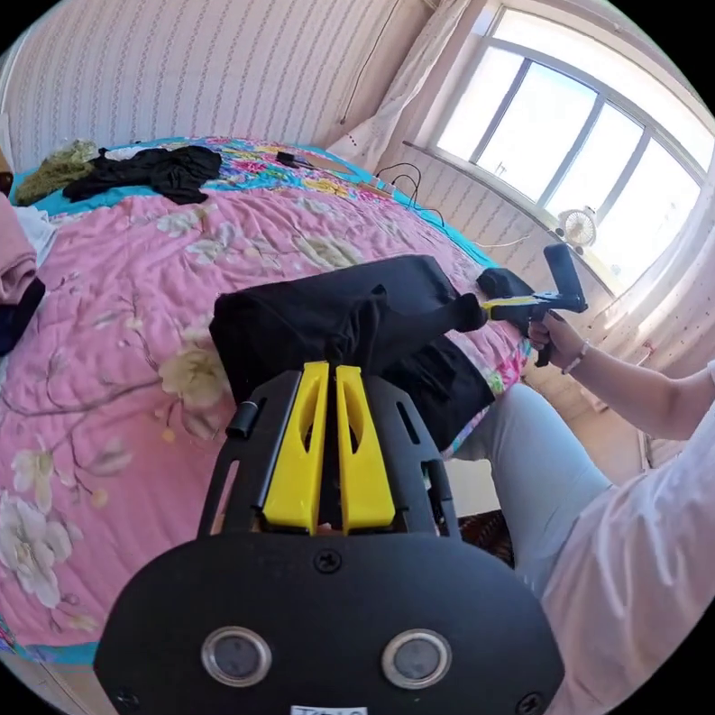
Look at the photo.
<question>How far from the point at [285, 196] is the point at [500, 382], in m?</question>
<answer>Somewhere around 0.785 m.</answer>
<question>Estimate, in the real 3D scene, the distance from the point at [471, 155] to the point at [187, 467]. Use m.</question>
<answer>roughly 2.356 m</answer>
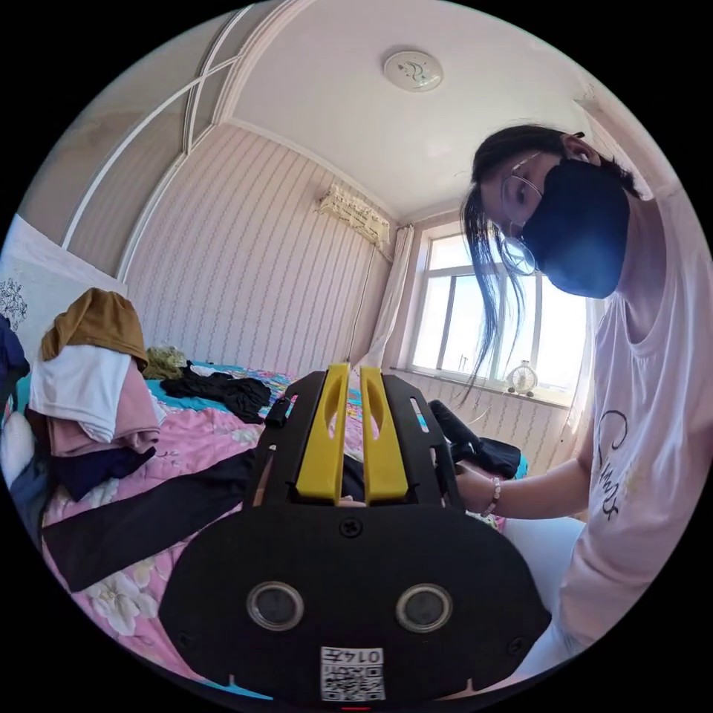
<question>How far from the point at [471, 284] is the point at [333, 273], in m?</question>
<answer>Somewhere around 1.563 m.</answer>
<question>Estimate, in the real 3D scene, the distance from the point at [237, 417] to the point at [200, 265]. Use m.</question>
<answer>roughly 1.553 m</answer>
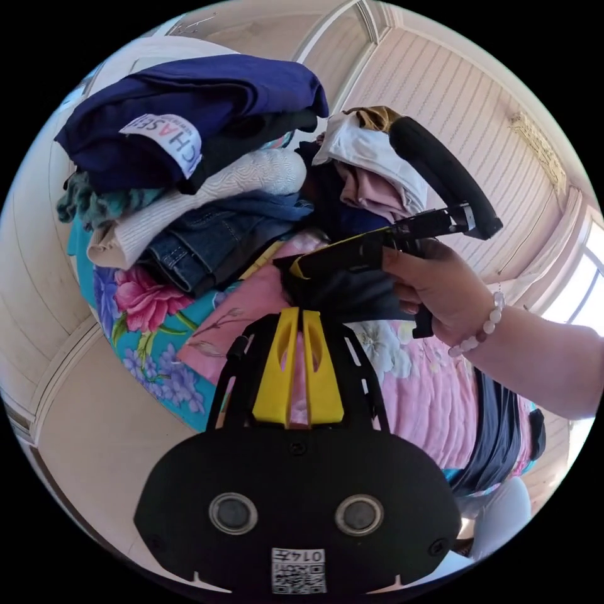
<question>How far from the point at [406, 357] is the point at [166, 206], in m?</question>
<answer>Somewhere around 0.326 m.</answer>
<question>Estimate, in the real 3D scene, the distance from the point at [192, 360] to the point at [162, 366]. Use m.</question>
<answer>roughly 0.068 m</answer>
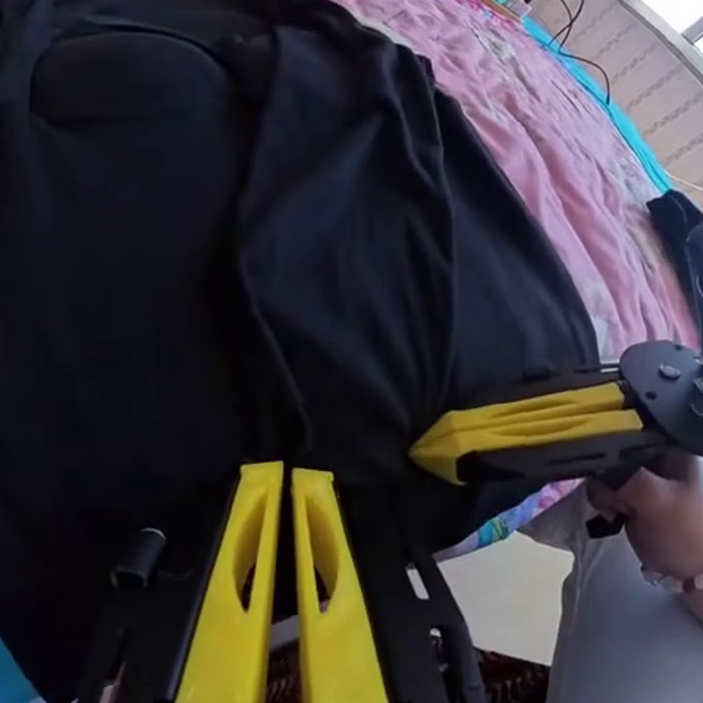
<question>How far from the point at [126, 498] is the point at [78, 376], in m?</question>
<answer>Somewhere around 0.054 m.</answer>
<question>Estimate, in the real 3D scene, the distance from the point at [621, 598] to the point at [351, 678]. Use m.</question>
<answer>roughly 0.310 m</answer>
